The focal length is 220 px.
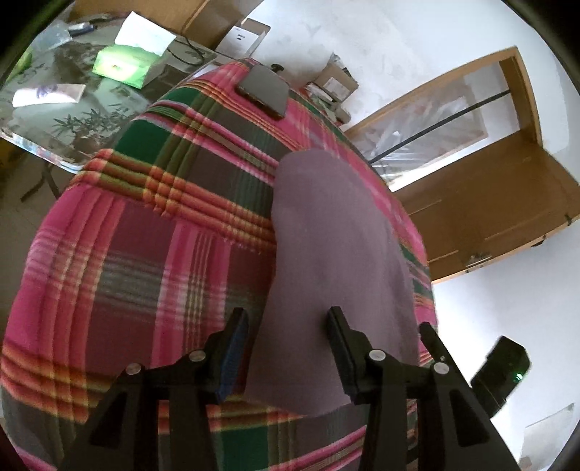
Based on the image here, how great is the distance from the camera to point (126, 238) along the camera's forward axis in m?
0.097

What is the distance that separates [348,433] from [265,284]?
0.552 ft

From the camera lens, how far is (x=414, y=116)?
1222 mm

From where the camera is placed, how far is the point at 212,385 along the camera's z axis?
0.066m

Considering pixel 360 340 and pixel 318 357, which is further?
pixel 318 357

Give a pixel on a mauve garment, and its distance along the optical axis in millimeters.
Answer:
(326,254), 156 millimeters

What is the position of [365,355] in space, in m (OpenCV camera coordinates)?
(0.032, 0.041, 0.081)

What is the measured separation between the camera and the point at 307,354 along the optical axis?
0.122 metres

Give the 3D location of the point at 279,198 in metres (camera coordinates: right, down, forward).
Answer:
(-0.006, -0.041, 0.162)

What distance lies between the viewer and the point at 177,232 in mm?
120

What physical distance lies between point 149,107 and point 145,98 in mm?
244

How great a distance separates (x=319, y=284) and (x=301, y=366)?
53mm

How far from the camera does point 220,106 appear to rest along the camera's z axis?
0.591 ft

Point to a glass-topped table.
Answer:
(47, 120)

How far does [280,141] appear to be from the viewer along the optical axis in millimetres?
230

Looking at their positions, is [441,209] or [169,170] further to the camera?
[441,209]

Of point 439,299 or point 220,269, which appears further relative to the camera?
point 439,299

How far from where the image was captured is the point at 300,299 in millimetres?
133

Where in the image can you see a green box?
(125,65)

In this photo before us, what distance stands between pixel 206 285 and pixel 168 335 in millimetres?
37
